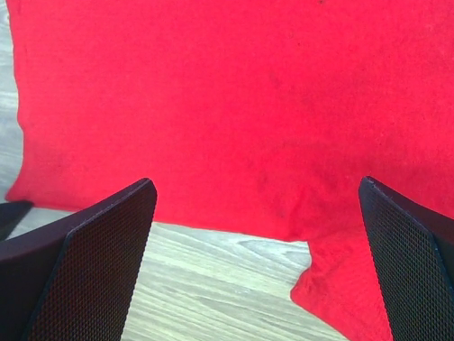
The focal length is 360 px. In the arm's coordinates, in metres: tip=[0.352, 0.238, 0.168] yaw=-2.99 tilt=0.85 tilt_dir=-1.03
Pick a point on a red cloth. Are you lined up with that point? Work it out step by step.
Red cloth: at (253, 66)
Spot straight below the gripper: (336, 146)
Gap right in the picture ≈ -0.072 m
Gap up in the picture ≈ 0.067 m
Picture right, in the arm's axes = (cos(yaw), sin(yaw)) = (cos(-2.99), sin(-2.99)) = (-0.989, -0.151)
Picture up, in the arm's axes = (-sin(yaw), cos(yaw)) = (0.151, -0.989)
Move = gap right × picture right + gap up × picture up = -0.072 × (-0.989, -0.151) + 0.067 × (0.151, -0.989) = (0.081, -0.055) m
New position = tip + move = (0.352, 0.238) + (0.081, -0.055) = (0.433, 0.183) m
Distance to move = √(0.081² + (-0.055)²) = 0.098 m
Lined up (within 0.02 m)? 0.098 ≥ 0.02, so no
